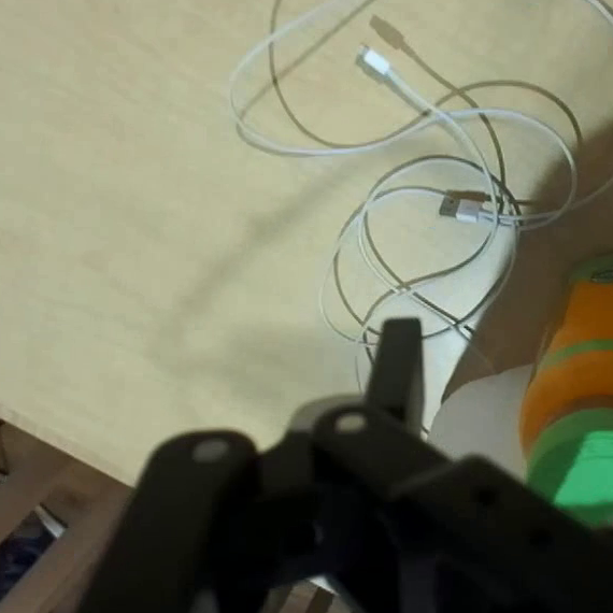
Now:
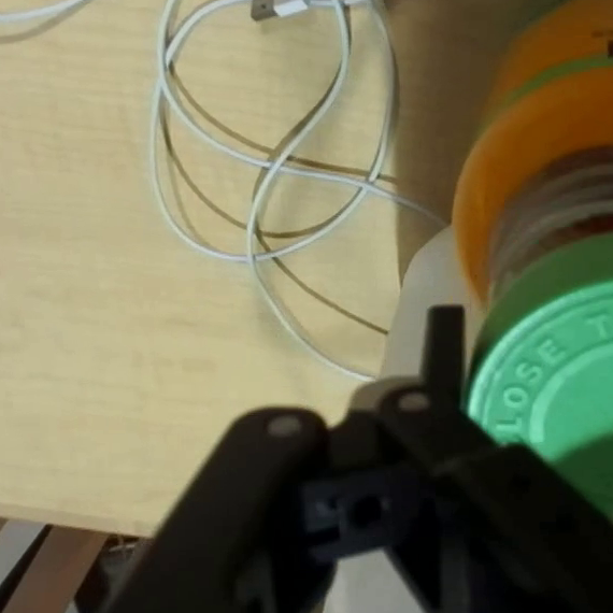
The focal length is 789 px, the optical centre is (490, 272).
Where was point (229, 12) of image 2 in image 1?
[423, 199]
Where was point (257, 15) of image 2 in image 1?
[443, 212]
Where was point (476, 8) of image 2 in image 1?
[574, 260]
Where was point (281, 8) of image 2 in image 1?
[460, 216]
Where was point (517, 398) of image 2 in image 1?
hidden
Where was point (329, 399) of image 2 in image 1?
hidden
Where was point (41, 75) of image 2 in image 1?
[277, 178]
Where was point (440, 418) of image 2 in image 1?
on the gripper
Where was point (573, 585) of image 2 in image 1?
on the gripper
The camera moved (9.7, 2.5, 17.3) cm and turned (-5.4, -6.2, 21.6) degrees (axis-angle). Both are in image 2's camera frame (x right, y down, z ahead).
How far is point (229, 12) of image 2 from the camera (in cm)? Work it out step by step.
In image 1: (423, 199)
Lens distortion: small
Corrected for the turn = (423, 199) rotated by (5.4, 6.2, -21.6) degrees = (470, 140)
Parallax in x = 470 - 229 = 241 px
Pixels from centre = 470 - 490 = -20 px
Depth = (focal length * move right - pixels from centre * move ahead) / parallax = (789 * 9.7 - (-20) * 17.3) / 241 = (7653.3 - (-346)) / 241 = 7999.3 / 241 = 33.2 cm
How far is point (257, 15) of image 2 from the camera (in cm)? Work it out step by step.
In image 1: (443, 212)
Lens distortion: small
Corrected for the turn = (443, 212) rotated by (5.4, 6.2, -21.6) degrees = (494, 144)
Parallax in x = 494 - 257 = 237 px
Pixels from centre = 494 - 490 = 4 px
Depth = (focal length * move right - pixels from centre * move ahead) / parallax = (789 * 9.7 - 4 * 17.3) / 237 = (7653.3 - 69.2) / 237 = 7584.1 / 237 = 32.0 cm
